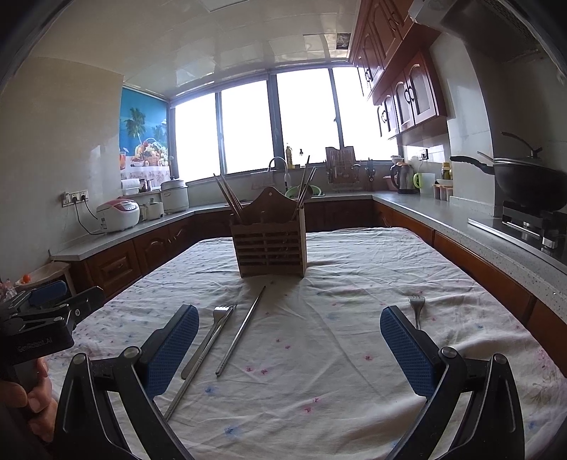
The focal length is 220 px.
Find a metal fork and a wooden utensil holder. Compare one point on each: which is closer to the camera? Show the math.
Metal fork: at (416, 300), depth ≈ 27.9 cm
Wooden utensil holder: at (266, 248), depth ≈ 44.0 cm
Compare the depths: 27.9 < 44.0
Closer to the camera: metal fork
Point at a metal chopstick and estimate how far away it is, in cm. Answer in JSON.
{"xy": [239, 334], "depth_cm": 27.6}
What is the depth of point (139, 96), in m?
1.54
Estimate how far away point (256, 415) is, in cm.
15.2
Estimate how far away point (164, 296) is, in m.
0.39
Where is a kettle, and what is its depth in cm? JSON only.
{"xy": [400, 173], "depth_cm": 143.6}
